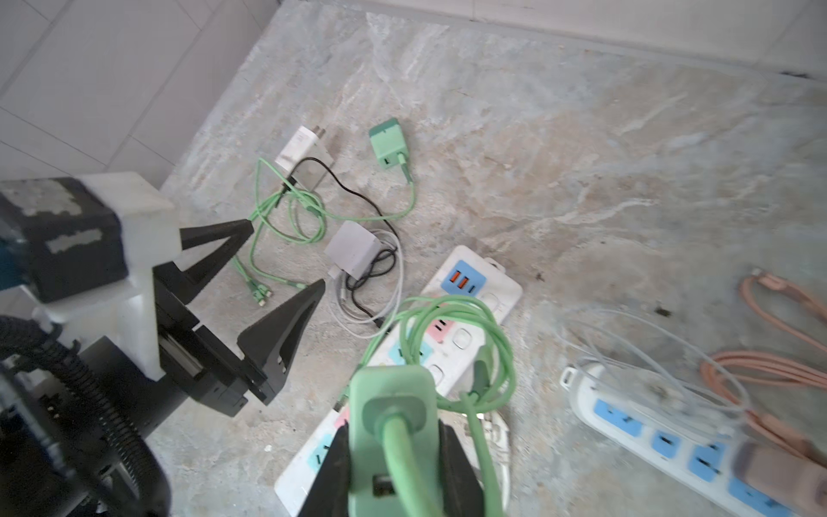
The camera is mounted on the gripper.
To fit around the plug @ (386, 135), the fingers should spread 0.04 metres.
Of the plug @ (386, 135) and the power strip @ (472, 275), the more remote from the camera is the plug.
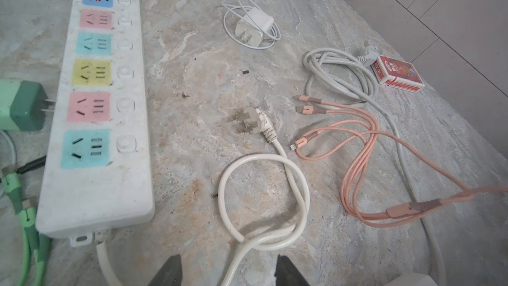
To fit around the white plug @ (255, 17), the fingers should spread 0.04 metres.
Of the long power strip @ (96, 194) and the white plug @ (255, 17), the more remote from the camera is the white plug.
